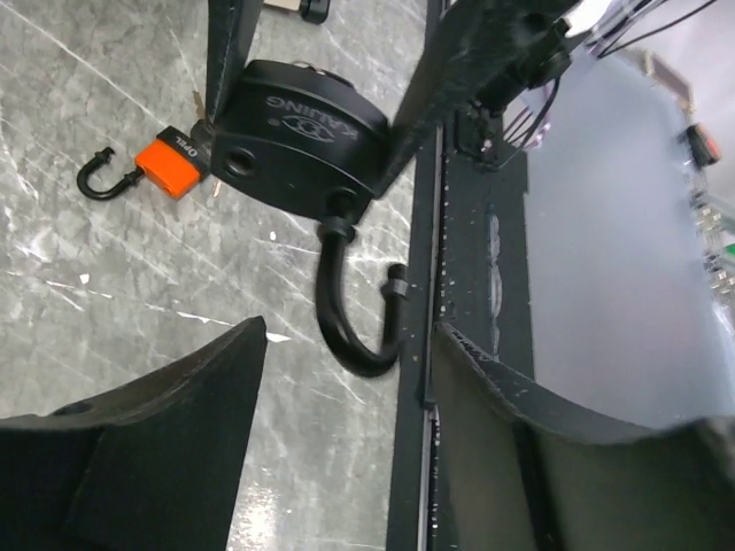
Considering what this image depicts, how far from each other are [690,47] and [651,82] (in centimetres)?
13.9

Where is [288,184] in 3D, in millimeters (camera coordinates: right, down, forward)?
(-24, -30, 143)

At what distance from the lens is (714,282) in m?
0.701

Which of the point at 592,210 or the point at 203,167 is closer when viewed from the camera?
the point at 203,167

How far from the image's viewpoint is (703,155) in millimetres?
819

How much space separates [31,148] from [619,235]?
0.667 m

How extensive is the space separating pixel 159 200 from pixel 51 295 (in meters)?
0.102

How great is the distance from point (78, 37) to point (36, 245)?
185 mm

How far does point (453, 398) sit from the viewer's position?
85 mm

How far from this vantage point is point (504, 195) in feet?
1.751

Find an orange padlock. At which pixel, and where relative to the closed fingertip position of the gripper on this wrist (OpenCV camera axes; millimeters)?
(171, 168), offset (-143, -102, 193)

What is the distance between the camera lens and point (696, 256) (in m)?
0.705

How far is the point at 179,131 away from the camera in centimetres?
35.4

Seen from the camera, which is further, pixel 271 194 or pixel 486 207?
pixel 486 207

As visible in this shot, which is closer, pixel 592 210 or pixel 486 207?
pixel 486 207

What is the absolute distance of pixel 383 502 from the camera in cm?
35.3

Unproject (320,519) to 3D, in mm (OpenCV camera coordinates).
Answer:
(-33, 177, 328)

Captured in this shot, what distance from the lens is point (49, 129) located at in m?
0.330
